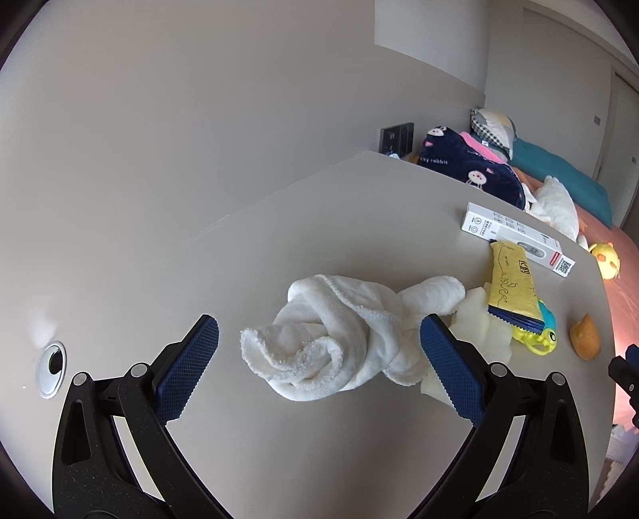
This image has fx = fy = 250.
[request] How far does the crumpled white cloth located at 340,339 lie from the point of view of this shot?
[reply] Estimated at 10.1 centimeters.
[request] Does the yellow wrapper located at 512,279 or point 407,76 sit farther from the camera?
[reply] Point 407,76, I'd say.
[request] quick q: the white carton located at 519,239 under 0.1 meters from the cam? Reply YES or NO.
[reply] NO
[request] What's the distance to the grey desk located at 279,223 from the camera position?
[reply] Around 26.2 centimeters.
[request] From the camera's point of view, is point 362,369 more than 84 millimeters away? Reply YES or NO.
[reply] YES
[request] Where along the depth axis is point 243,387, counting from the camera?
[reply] Depth: 13.2 centimeters.
